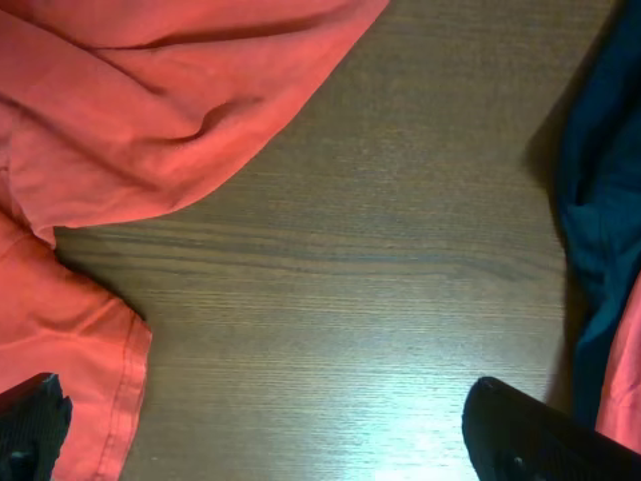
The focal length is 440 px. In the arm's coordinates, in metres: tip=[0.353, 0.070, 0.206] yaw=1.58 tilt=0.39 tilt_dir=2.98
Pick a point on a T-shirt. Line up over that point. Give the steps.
T-shirt: at (44, 114)
Going straight down, the gripper lands at: (244, 274)
Gap right in the image ≈ -0.138 m
Gap up in the image ≈ 0.110 m
Image right, in the arm's axes = (cos(yaw), sin(yaw)) = (cos(1.58), sin(1.58)) = (-0.009, 1.000)
Image up, in the arm's axes = (-sin(yaw), cos(yaw)) = (-1.000, -0.009)
Move = gap right * image right + gap up * image up = -0.138 * (-0.009, 1.000) + 0.110 * (-1.000, -0.009) = (-0.109, -0.139) m
New position = tip + move = (0.353, 0.070) + (-0.109, -0.139) = (0.244, -0.069) m
Length of the move = sqrt((-0.109)^2 + (-0.139)^2) = 0.177 m
Lined up already (within 0.02 m)? 0.177 >= 0.02, so no
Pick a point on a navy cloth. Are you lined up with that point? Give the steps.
Navy cloth: at (629, 135)
Going straight down, the gripper lands at: (244, 274)
Gap right in the image ≈ 0.260 m
Gap up in the image ≈ 0.099 m
Image right, in the arm's axes = (cos(yaw), sin(yaw)) = (cos(1.58), sin(1.58)) = (-0.009, 1.000)
Image up, in the arm's axes = (-sin(yaw), cos(yaw)) = (-1.000, -0.009)
Move = gap right * image right + gap up * image up = 0.260 * (-0.009, 1.000) + 0.099 * (-1.000, -0.009) = (-0.101, 0.259) m
New position = tip + move = (0.353, 0.070) + (-0.101, 0.259) = (0.252, 0.329) m
Length of the move = sqrt((-0.101)^2 + 0.259^2) = 0.278 m
Lined up (within 0.02 m)? 0.278 >= 0.02, so no
